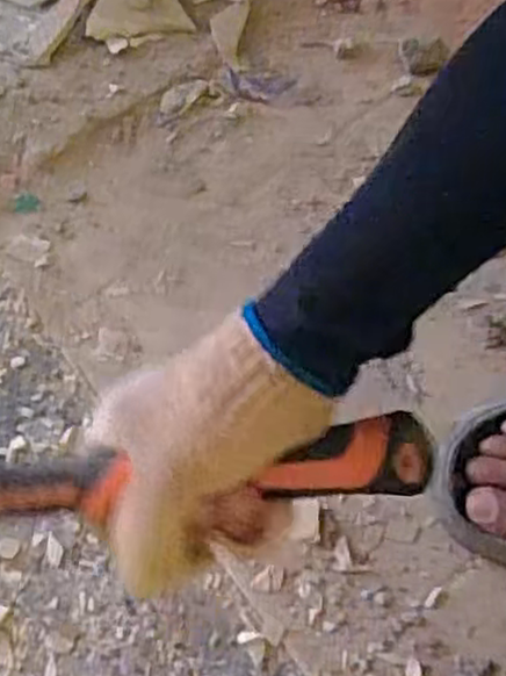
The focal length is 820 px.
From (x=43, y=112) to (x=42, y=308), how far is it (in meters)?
0.207

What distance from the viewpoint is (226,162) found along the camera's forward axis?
73.9 cm

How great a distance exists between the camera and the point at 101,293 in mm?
678

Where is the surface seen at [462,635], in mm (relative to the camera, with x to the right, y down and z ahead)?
(128, 184, 577)

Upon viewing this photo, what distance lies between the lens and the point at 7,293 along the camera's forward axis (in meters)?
0.678

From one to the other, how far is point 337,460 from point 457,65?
19.0 cm

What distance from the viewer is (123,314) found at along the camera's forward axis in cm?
67.0

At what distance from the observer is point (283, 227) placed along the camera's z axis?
2.328ft

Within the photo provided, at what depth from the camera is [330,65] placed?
2.639 ft

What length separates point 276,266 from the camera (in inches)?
27.26

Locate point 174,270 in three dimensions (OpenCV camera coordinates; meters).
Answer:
(-0.067, -0.059, 0.684)

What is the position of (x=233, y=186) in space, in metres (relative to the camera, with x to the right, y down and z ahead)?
(-0.018, -0.138, 0.725)

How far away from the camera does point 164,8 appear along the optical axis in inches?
31.22

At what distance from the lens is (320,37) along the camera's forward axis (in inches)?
32.39

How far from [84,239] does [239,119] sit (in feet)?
0.642
